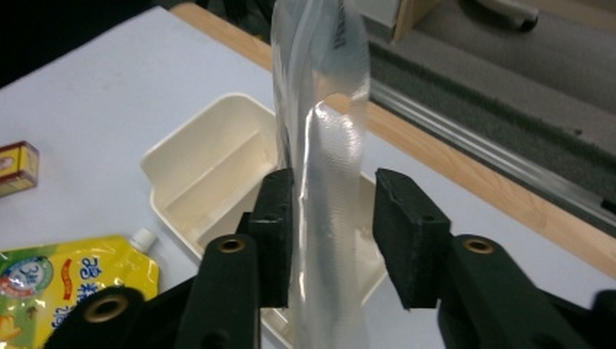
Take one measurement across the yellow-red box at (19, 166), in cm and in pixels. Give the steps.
Physical span ≈ 6.1 cm
Endpoints: (19, 143), (19, 191)
Apparent span = 191 - 143 = 48 px
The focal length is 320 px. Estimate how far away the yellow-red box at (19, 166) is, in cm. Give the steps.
Distance from the camera = focal length · physical span / apparent span = 320 · 6.1 / 48 = 40.7 cm
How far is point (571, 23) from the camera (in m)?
1.46
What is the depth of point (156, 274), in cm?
31.2
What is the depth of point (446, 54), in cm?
138.5
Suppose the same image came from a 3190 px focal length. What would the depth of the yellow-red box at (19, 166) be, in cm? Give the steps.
Distance from the camera = focal length · physical span / apparent span = 3190 · 6.1 / 48 = 405.4 cm
